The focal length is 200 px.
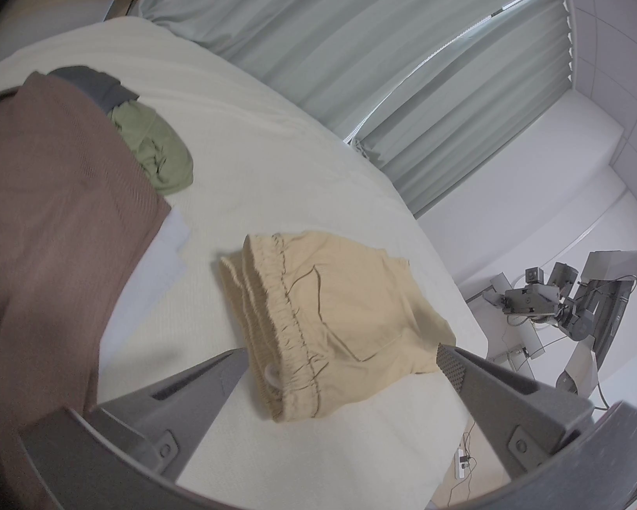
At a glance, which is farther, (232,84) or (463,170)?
(463,170)

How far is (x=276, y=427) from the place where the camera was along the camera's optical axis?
5.32 inches

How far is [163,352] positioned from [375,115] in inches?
58.46

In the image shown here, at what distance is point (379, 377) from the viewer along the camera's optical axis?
0.19 metres

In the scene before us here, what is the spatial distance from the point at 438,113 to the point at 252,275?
65.90 inches

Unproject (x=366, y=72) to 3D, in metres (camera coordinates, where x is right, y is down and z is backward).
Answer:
(0.248, -1.034, -0.869)

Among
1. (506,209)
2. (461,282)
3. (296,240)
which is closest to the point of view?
(296,240)

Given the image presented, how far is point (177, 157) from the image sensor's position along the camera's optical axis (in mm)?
189

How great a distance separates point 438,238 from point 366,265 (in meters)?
2.07

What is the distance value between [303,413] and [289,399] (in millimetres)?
19

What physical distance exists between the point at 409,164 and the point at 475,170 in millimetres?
894

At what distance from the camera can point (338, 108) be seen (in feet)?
3.48

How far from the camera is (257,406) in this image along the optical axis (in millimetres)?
139

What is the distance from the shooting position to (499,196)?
4.999 feet

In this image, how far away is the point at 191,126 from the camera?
0.880 ft

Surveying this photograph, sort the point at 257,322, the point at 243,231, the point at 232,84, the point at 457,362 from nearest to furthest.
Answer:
the point at 457,362
the point at 257,322
the point at 243,231
the point at 232,84

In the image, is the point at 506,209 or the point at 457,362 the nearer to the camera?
the point at 457,362

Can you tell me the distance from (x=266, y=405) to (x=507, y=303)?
42.3 centimetres

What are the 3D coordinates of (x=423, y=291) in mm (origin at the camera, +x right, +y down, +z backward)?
(296, 105, -526)

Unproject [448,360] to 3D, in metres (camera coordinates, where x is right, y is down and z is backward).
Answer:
(0.063, 0.053, -0.081)

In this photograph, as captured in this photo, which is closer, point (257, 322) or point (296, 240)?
point (257, 322)

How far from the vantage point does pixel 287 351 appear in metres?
0.14

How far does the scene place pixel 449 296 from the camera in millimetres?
723
